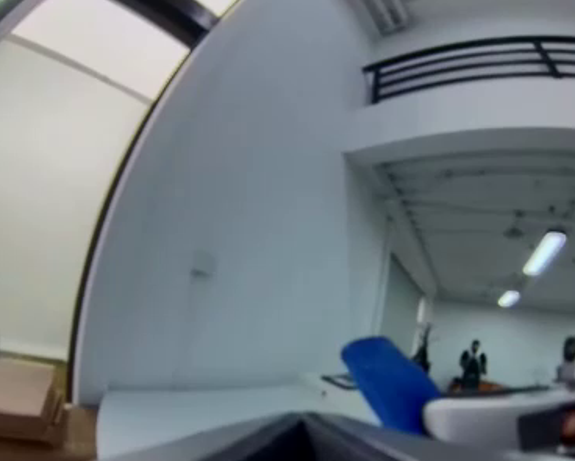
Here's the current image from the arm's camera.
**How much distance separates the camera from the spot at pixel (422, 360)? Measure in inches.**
115.3 inches.

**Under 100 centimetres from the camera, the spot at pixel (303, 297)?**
No.

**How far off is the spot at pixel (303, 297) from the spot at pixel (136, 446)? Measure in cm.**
108.1 centimetres.

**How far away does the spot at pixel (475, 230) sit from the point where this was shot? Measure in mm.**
2518 millimetres.

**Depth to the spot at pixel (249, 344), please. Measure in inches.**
38.3 inches.

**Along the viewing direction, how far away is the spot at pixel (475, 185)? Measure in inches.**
75.9 inches.

